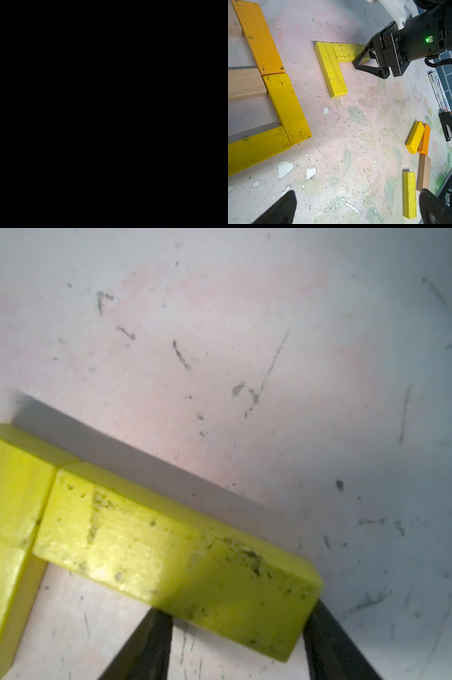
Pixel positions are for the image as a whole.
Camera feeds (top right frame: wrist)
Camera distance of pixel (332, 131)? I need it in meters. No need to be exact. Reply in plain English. Along the camera's viewing axis, pixel (332, 131) is 0.22 m out.
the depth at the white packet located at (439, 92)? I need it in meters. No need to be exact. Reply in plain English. The white packet located at (439, 92) sits 0.44 m from the camera.
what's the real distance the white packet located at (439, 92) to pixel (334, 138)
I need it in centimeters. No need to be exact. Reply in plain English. The segment joining the white packet located at (439, 92) and pixel (334, 138) has a length of 46 cm.
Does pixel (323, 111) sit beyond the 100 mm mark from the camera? yes
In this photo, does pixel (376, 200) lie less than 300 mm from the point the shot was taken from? yes
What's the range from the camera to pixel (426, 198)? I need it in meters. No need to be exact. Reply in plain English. From the lens, pixel (426, 198) is about 0.07 m away.
